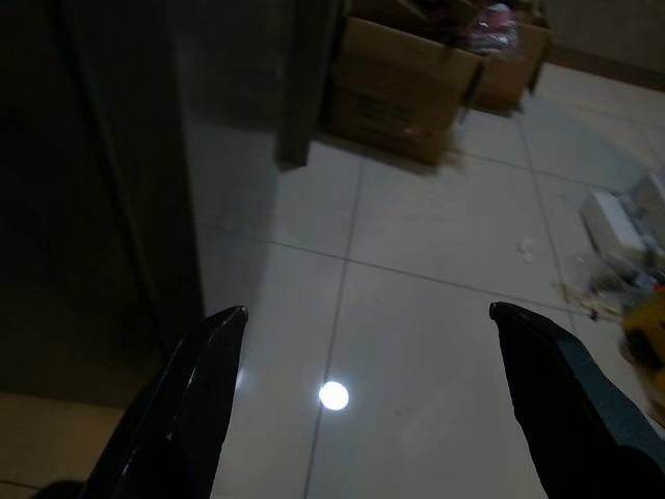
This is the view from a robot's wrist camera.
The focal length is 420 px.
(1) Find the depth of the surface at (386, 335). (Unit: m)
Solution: around 0.932 metres
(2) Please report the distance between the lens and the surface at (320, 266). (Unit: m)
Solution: around 1.017 metres
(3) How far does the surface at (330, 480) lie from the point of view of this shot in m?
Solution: around 0.735 metres
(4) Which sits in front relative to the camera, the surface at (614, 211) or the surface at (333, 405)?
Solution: the surface at (333, 405)
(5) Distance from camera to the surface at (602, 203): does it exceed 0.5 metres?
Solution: yes
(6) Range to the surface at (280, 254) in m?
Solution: around 1.019 metres
